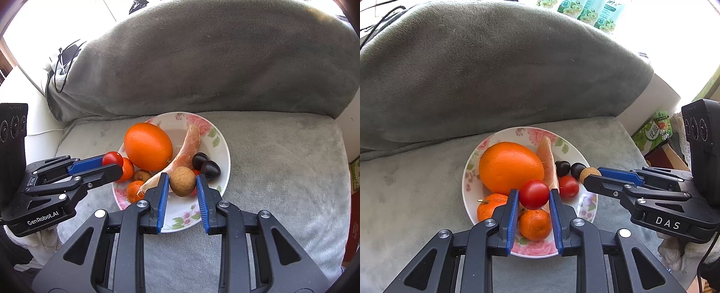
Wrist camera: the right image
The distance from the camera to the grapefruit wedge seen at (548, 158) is 204 millimetres.
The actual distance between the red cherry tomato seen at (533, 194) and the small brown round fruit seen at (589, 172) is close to 81 millimetres.
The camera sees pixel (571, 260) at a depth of 163 millimetres.
